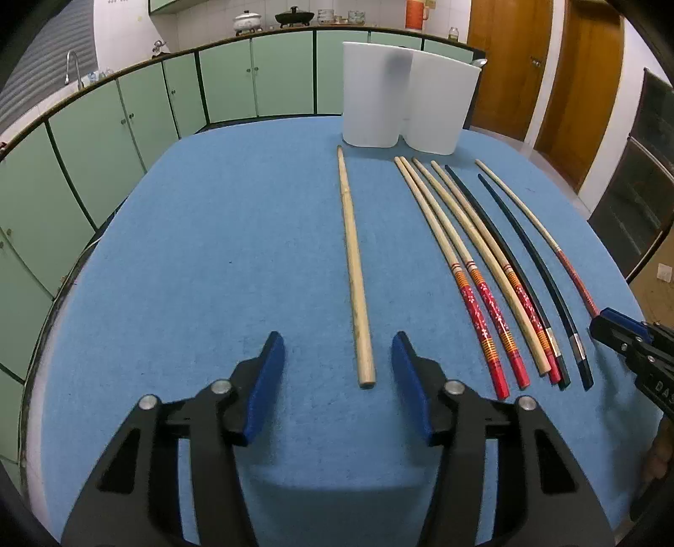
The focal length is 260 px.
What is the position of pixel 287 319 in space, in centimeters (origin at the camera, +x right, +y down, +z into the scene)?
(-2.7, 2.3, 13.6)

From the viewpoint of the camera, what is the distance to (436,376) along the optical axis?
83 mm

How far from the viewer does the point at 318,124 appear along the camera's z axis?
32.0cm

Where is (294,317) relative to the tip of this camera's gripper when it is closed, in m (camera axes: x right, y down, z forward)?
(-0.024, -0.012, 0.007)

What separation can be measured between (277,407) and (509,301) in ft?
0.476

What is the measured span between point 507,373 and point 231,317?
15.5 centimetres

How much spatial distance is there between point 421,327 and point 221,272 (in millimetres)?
126

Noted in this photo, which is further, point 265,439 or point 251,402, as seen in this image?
point 265,439

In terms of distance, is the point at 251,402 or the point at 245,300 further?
the point at 245,300

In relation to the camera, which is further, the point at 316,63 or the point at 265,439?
the point at 316,63

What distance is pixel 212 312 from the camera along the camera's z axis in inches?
5.41

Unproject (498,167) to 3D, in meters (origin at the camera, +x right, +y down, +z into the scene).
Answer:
(0.210, -0.143, 0.272)

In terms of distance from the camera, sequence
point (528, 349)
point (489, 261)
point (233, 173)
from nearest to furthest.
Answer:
point (528, 349) < point (489, 261) < point (233, 173)

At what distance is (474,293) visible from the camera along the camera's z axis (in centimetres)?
14.4

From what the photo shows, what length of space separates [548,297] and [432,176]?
0.152 metres

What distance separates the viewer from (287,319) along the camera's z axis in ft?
0.447

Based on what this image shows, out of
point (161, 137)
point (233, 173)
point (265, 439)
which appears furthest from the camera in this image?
point (161, 137)

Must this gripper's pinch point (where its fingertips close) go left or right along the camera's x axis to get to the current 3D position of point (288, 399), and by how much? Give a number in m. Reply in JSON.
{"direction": "left", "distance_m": 0.023}

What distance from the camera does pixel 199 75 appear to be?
1341mm

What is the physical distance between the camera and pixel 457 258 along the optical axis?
16.3 centimetres

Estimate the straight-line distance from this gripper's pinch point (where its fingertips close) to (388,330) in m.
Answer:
0.027

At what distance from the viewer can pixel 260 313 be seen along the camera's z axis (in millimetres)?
138

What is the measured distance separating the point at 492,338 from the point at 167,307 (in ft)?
0.639

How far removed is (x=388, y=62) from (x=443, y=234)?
0.177m

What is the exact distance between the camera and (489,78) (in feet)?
5.162

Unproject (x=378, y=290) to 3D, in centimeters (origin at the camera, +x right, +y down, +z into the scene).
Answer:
(2.3, 0.8, 15.0)

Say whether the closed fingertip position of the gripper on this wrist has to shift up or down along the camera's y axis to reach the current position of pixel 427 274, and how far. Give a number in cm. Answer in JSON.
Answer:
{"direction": "up", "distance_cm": 3.5}
